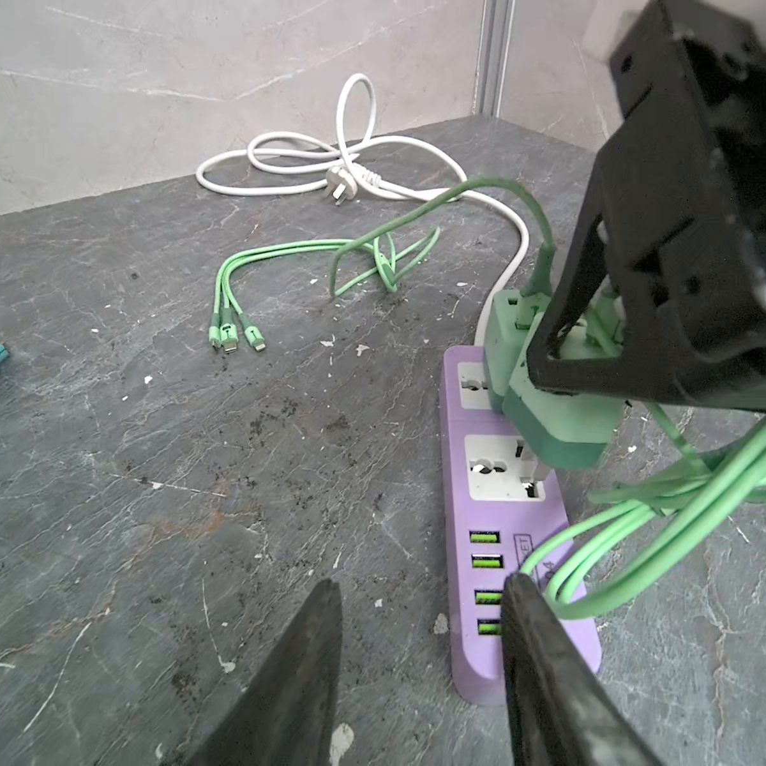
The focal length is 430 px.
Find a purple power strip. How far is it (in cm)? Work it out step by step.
Position in the image: (527, 522)
Opposite edges: (446, 526), (567, 521)
Apparent size = √((567 - 446)² + (526 - 521)²) = 121 px
True size ≈ 5.1 cm
Depth = focal length × true size / apparent size = 430 × 5.1 / 121 = 18.1 cm
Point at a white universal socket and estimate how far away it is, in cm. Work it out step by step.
Position in the image: (502, 464)
Opposite edges: (504, 436), (504, 500)
Apparent size = 500 - 436 = 64 px
True size ≈ 3.0 cm
Depth = focal length × true size / apparent size = 430 × 3.0 / 64 = 20.2 cm
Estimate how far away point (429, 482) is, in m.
0.226
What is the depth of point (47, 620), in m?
0.173
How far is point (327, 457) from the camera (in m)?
0.234
